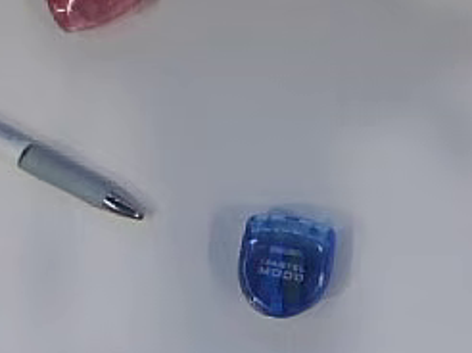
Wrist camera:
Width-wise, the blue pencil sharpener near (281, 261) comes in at 1.5 inches.
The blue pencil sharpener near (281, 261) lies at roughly 14.6 inches from the camera.
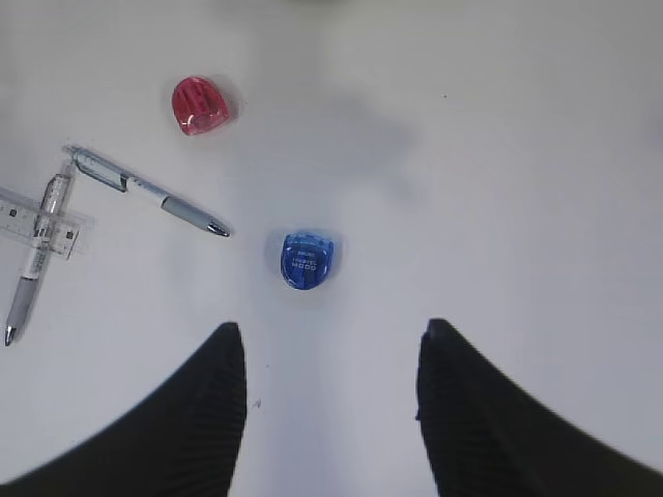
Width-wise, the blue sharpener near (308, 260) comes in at 1.5 inches.
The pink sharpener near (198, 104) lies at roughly 15.2 inches from the camera.
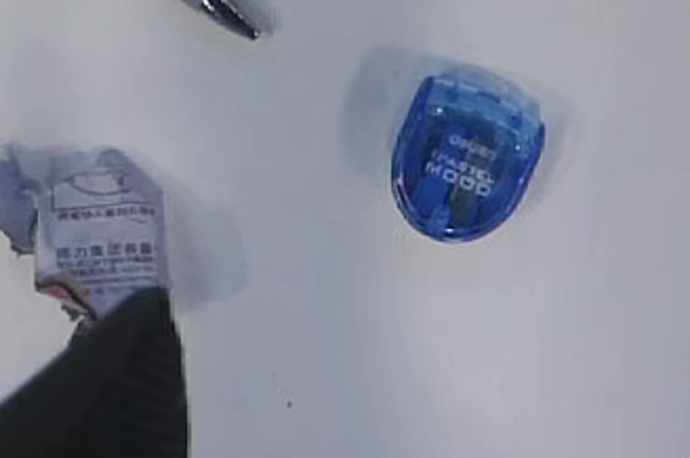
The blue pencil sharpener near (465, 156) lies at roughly 10.5 inches from the camera.
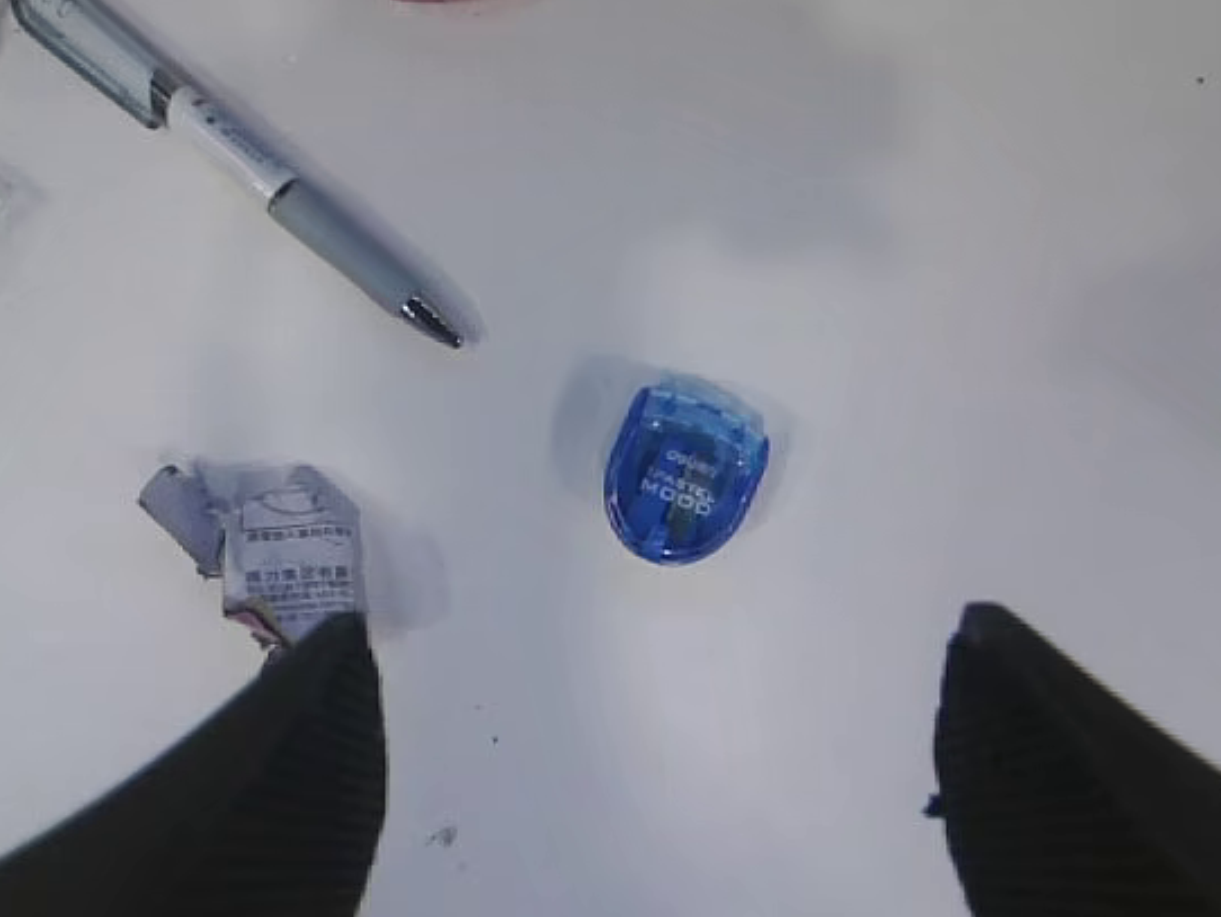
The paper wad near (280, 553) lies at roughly 10.4 inches from the camera.
